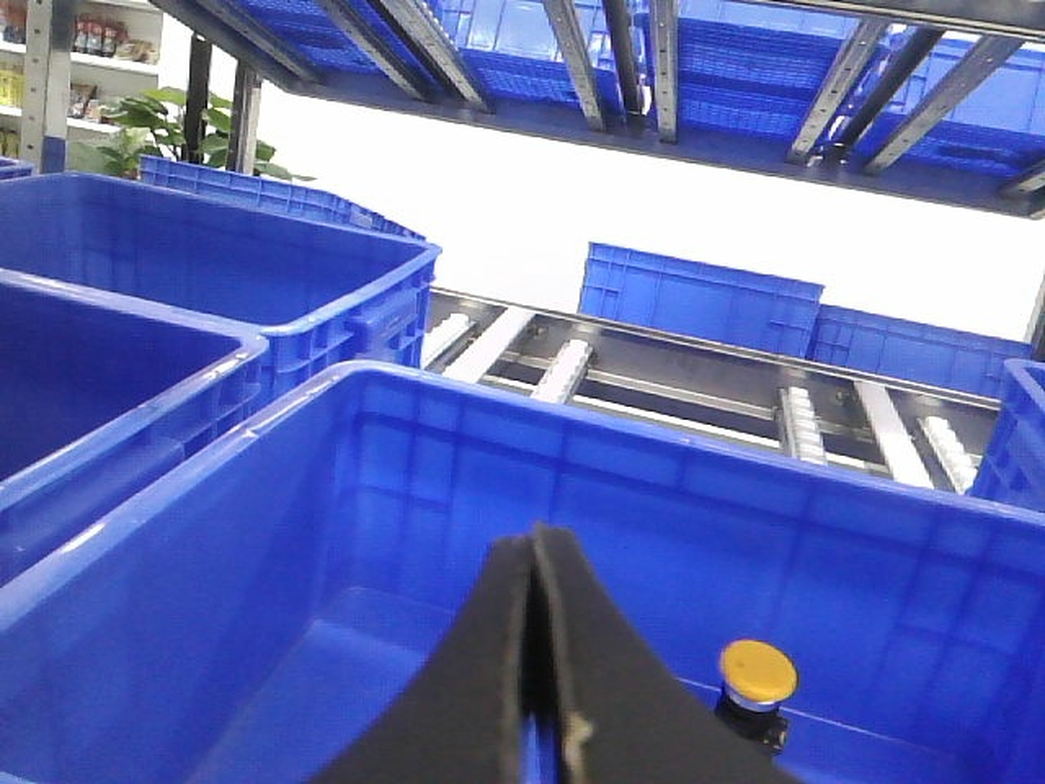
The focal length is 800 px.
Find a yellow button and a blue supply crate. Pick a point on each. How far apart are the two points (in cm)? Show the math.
Yellow button: at (756, 668), depth ≈ 40.8 cm
Blue supply crate: at (637, 286), depth ≈ 150.6 cm
Difference in the image plane ≈ 32.9 cm
Depth difference = 150.6 - 40.8 = 109.8 cm
Total distance = √(difference in the image plane² + depth difference²) = √(32.9² + 109.8²) = 114.6 cm
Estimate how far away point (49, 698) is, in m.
0.286
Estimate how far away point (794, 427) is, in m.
0.989
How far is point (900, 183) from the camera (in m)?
1.897
